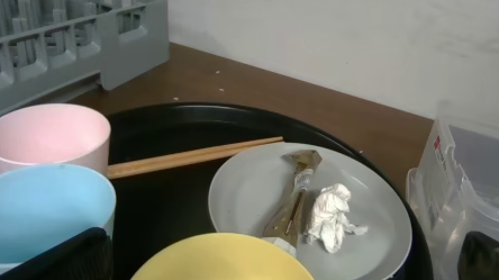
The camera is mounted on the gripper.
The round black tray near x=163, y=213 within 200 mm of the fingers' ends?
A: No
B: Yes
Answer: A
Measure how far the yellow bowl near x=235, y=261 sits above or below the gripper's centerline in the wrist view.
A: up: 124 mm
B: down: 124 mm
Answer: B
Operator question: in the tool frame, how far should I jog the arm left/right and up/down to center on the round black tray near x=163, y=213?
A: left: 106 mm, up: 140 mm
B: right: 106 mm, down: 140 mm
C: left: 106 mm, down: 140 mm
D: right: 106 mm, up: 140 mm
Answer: C
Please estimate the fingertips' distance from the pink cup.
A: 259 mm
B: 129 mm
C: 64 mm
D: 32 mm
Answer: A
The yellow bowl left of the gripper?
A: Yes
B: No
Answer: A
